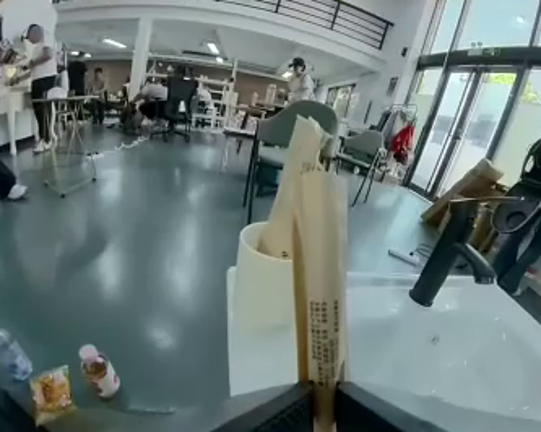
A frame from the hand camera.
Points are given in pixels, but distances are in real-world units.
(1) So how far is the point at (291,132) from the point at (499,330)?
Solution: 125 centimetres
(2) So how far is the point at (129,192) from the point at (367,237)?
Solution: 188 centimetres
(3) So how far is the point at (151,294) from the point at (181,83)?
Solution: 368 centimetres
